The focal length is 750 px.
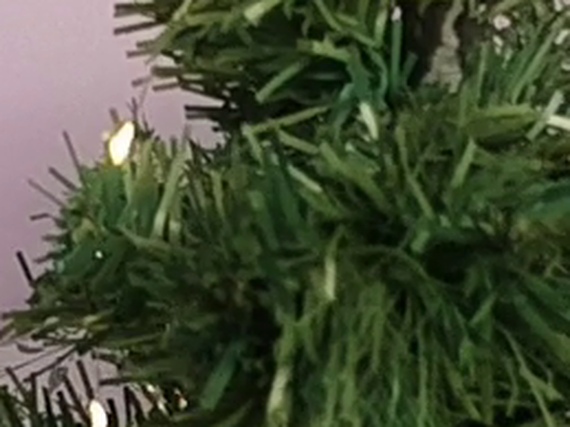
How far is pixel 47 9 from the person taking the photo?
0.508 m

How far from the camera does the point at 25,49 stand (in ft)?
1.679

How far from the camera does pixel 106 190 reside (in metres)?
0.121

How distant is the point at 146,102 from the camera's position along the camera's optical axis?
22.63 inches

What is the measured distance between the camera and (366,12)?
12.5 centimetres

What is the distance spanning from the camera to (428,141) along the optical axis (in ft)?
0.406

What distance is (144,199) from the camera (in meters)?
0.123

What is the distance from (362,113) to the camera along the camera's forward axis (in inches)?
4.95

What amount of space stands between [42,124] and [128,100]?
0.223 ft

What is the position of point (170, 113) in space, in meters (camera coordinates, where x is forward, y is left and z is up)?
(0.590, 0.091, 0.080)

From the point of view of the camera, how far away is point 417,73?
0.136 meters

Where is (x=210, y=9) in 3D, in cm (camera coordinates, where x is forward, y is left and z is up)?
(12.0, 1.3, 3.3)

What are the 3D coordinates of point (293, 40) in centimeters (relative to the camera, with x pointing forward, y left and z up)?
(12.6, -0.1, 2.9)
